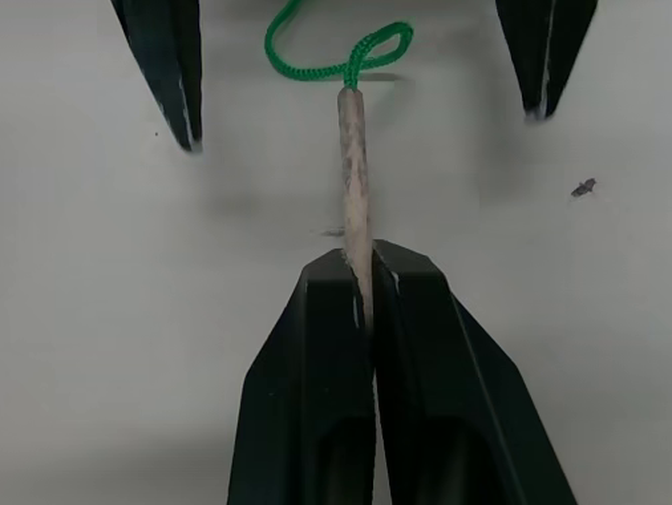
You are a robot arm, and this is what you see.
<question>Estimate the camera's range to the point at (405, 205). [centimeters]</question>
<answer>The camera is 11.9 centimeters from the point at (405, 205).</answer>
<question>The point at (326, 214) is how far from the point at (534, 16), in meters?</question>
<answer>That's roughly 0.057 meters.</answer>
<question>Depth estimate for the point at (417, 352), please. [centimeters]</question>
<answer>Roughly 6.7 centimeters.</answer>
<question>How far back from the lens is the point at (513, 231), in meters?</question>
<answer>I'd say 0.118 meters.</answer>
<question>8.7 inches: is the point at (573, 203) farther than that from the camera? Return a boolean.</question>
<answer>false</answer>
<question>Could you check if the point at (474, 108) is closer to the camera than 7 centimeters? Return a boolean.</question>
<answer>false</answer>
